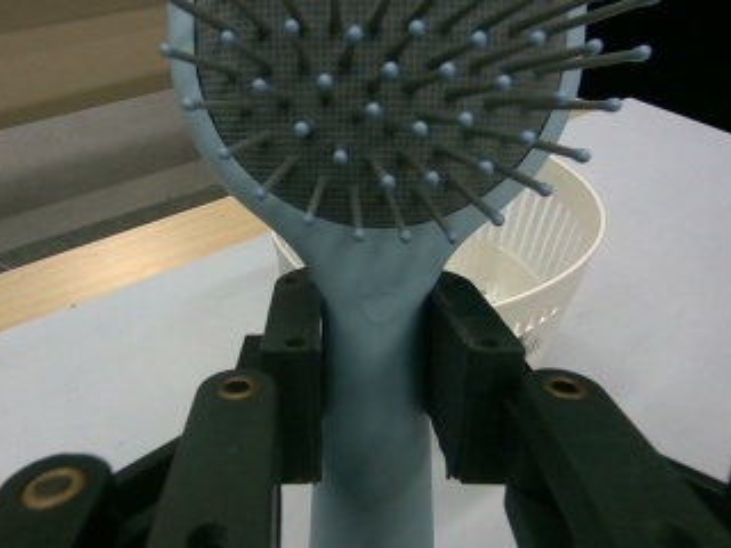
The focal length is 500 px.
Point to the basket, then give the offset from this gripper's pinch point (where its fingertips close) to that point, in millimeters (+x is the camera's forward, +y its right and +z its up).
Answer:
[560,245], offset (170, 107, 23)

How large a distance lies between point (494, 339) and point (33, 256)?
5.496 ft

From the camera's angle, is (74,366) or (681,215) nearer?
(74,366)

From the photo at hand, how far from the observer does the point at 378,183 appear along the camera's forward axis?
8.2 centimetres

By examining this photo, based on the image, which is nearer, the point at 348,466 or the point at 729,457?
the point at 348,466

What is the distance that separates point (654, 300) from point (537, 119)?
12.49 inches

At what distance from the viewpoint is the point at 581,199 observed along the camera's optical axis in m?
0.265

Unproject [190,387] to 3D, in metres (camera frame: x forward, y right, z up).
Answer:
(0.288, -0.104, -0.067)

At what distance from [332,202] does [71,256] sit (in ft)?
1.320

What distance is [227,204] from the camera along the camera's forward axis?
0.461 meters

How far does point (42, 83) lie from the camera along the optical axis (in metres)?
1.333

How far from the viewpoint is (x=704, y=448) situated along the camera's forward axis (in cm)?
26.7

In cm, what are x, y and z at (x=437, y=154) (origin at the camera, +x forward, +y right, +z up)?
(8.0, 1.1, 1.9)

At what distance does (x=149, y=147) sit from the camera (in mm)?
1908

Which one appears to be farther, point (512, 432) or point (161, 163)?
point (161, 163)

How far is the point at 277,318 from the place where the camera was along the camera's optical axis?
8.4 cm

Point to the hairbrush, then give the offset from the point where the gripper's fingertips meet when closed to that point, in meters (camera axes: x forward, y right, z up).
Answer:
[371,343], offset (-0.025, 0.000, -0.005)

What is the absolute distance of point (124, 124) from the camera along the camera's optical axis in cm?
204.7

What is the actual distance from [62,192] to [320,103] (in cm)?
192.4
